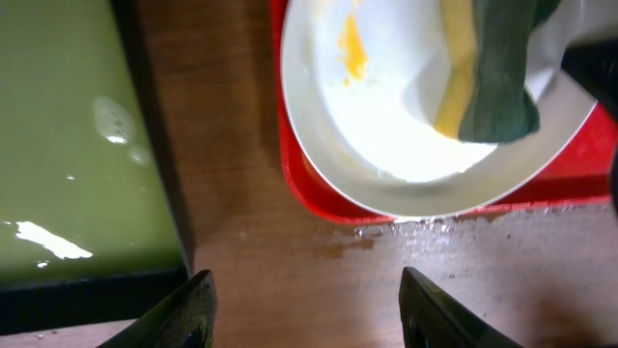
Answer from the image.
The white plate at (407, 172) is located 13.8 cm from the end effector's fingertips.
